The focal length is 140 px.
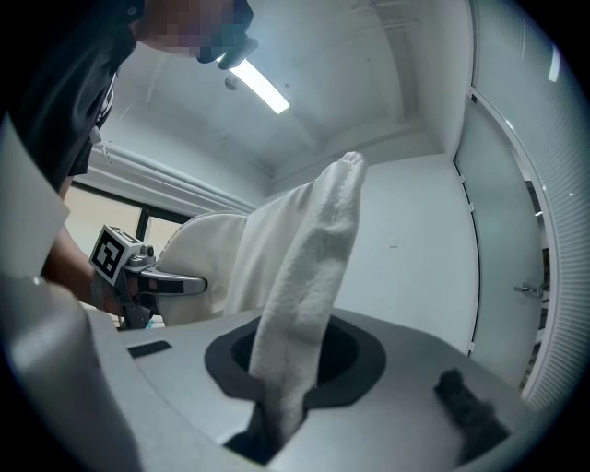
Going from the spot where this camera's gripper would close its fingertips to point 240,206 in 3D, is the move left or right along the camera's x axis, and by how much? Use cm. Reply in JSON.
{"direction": "left", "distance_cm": 93.7}

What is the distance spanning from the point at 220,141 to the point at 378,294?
3530mm

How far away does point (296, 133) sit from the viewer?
208.3 centimetres

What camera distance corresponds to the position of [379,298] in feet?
4.499

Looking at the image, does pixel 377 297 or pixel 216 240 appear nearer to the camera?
pixel 216 240

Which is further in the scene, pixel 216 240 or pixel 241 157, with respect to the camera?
pixel 241 157

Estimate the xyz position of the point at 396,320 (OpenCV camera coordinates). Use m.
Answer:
(1.109, 0.934, 1.188)

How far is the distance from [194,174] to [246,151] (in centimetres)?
123.9

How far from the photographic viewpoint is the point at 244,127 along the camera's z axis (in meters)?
2.096

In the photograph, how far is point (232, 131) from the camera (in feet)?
7.024

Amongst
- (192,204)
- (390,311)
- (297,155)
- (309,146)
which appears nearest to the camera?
(390,311)

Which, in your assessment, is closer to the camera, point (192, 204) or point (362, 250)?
point (362, 250)

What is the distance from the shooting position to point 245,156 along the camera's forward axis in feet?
8.650

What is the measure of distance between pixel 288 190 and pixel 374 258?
2003 mm

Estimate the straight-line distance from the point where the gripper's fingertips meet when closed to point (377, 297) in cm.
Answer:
172.4

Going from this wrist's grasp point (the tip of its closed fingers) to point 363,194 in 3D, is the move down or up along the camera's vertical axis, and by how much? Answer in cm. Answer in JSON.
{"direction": "up", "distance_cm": 60.8}

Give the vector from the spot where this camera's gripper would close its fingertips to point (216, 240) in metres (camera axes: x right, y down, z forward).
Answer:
(-0.119, -0.045, 0.097)

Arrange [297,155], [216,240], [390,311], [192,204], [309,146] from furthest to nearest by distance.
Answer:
[297,155], [309,146], [192,204], [390,311], [216,240]

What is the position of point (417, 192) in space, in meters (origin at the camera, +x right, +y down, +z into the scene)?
(1.470, -0.522, 1.333)

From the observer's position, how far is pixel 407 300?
117.7cm

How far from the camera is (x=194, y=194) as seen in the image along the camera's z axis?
193.8 centimetres

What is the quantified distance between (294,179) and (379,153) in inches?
63.69

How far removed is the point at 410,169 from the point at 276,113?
2.225 metres

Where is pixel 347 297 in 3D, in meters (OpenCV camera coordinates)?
(0.643, 0.778, 1.603)

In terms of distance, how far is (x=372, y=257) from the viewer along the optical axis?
5.030ft

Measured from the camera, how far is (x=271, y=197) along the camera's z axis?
293.6 centimetres

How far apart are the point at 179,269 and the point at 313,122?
2.857 metres
